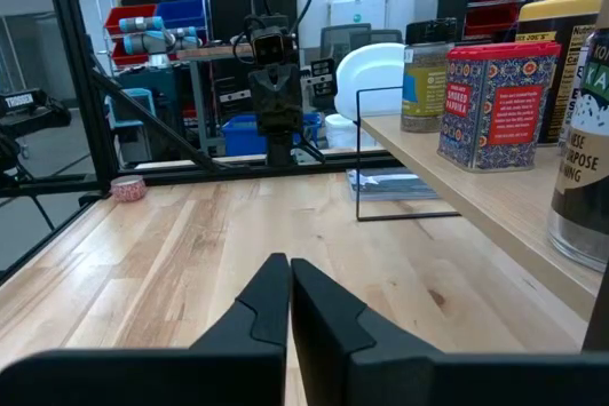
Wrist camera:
sideways move to the lid at (434, 30): Right: 0.156m
TCP to the lid at (434, 30) along tool axis: 0.284m
in-hand camera vertical offset from the gripper axis to the lid at (434, 30): Up: 0.091m
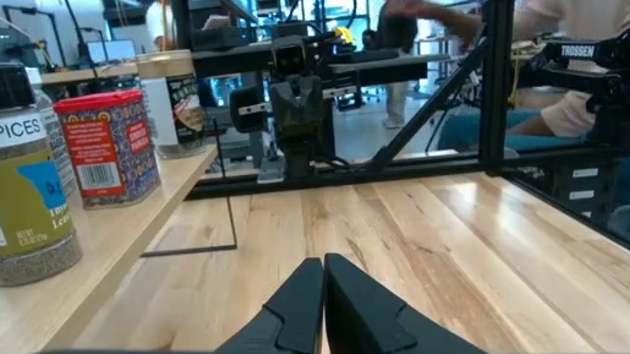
sideways move to the red lid at (104, 101): Left: 0.146m
TCP to the red lid at (104, 101) along tool axis: 0.197m
in-hand camera vertical offset from the gripper axis to the red lid at (104, 101): Up: 0.028m
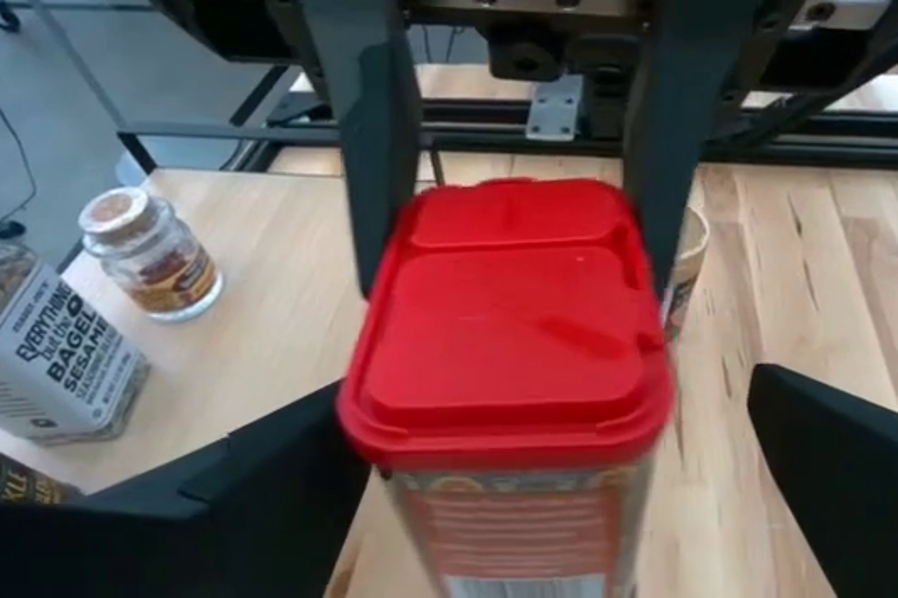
sideways move to the jar at (138, 238): Left: 0.179m
TCP to the jar at (138, 238) along tool axis: 0.137m
in-hand camera vertical offset from the gripper axis to the red lid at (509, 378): Up: 0.022m
